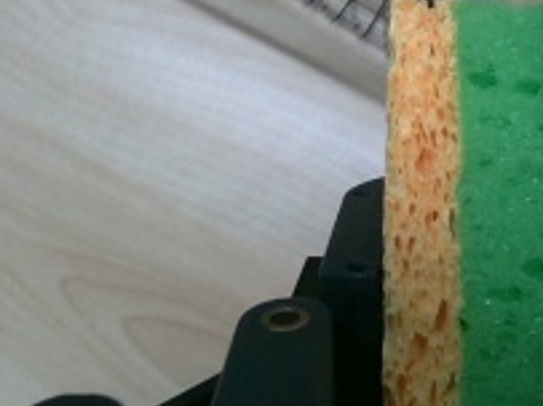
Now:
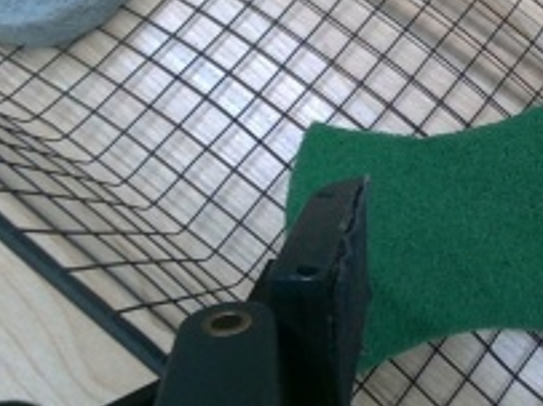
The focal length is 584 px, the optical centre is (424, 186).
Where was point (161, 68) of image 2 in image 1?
out of view
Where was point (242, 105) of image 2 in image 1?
out of view
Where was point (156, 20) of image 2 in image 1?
out of view
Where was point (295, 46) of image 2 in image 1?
out of view
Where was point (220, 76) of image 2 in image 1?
out of view
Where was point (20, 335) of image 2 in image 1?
out of view
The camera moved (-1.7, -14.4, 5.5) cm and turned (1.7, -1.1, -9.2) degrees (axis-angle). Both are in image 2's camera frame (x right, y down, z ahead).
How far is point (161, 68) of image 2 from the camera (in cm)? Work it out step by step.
In image 1: out of view, so can't triangulate
Estimated depth ~ 20.5 cm
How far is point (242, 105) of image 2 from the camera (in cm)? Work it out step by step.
In image 1: out of view, so can't triangulate
Estimated depth ~ 20.4 cm
